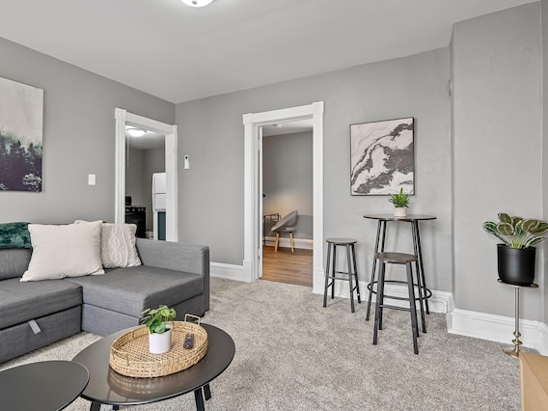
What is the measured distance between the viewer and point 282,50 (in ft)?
9.88

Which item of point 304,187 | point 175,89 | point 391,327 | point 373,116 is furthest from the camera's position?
point 304,187

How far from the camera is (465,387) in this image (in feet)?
5.72

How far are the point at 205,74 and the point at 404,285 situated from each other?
3.14 meters

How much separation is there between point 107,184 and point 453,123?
11.7 feet

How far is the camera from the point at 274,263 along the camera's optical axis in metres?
5.29

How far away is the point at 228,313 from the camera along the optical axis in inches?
112

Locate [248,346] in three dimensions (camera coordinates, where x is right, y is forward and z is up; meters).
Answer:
(-0.18, 2.17, -0.98)

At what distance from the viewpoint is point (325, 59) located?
3.21 metres

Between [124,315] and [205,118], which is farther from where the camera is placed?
[205,118]

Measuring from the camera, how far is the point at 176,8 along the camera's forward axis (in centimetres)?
232

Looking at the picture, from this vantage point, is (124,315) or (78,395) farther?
(124,315)

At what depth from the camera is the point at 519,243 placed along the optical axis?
218 cm

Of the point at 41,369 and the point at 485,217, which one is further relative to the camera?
the point at 485,217

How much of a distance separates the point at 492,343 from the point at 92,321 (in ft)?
9.65

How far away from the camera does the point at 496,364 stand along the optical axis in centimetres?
201

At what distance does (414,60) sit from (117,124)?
3.31 metres

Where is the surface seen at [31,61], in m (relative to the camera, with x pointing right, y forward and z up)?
(-2.29, 2.86, 1.36)

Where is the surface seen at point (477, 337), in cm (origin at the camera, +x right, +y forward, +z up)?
(153, 241, -99)

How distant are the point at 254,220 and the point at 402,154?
1887 millimetres

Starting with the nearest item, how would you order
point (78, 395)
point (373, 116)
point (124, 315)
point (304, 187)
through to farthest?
point (78, 395) < point (124, 315) < point (373, 116) < point (304, 187)

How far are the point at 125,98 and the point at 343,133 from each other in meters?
2.66

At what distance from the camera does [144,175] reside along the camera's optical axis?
8393mm
